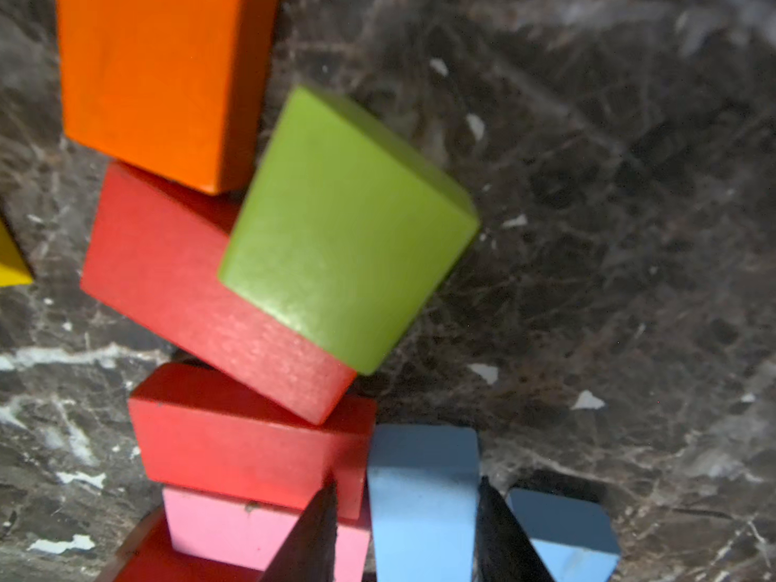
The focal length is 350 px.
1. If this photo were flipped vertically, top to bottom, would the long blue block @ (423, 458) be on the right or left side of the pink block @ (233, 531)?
right
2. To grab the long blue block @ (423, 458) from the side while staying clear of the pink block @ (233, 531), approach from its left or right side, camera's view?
right
